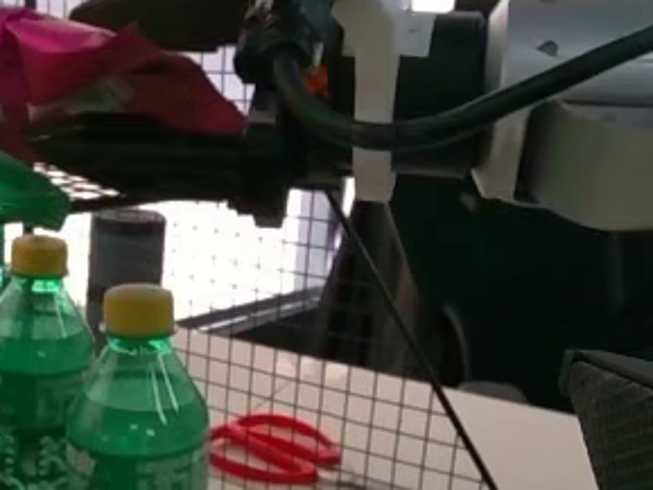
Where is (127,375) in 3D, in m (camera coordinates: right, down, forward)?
(-0.079, 0.053, 0.346)

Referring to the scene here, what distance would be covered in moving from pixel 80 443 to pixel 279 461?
0.818 feet

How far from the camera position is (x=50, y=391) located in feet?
1.351

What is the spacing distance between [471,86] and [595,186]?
4.6 centimetres

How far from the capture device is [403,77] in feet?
0.848

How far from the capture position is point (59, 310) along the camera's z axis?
421 millimetres

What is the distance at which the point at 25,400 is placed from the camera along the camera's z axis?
0.405m

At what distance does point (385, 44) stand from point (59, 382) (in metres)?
0.253

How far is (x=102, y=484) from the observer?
0.340m

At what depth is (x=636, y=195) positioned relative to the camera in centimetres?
26.6

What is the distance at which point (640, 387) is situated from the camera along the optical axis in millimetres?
96

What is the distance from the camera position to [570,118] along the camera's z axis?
0.852 ft

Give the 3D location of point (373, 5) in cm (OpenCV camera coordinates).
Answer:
(1.1, -6.1, 23.4)

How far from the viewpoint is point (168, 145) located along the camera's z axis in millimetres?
271

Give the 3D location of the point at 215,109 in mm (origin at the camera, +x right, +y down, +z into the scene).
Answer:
(-34, -41, 270)

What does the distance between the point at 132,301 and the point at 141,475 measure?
0.228ft
